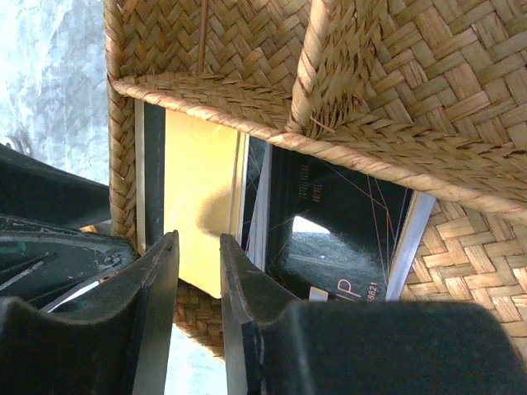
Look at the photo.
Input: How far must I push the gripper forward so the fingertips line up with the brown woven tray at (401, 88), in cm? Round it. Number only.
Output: 3
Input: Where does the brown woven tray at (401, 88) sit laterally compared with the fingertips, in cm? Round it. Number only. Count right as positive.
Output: 8
